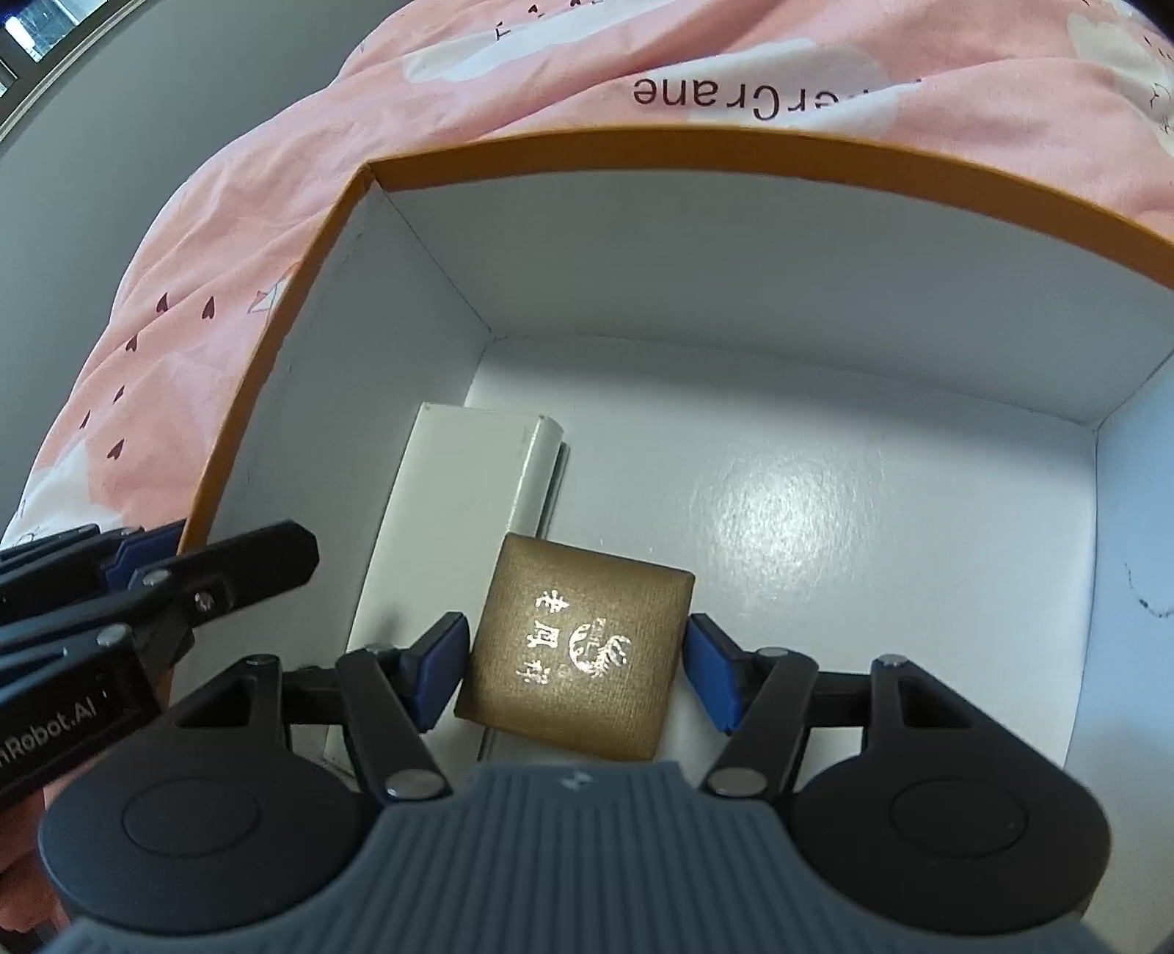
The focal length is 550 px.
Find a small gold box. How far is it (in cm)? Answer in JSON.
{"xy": [577, 647], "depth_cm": 12.7}
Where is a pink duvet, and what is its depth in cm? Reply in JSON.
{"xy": [210, 273], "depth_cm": 27.2}
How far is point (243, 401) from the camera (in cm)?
13.2
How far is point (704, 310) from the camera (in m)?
0.191
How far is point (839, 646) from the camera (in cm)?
17.4
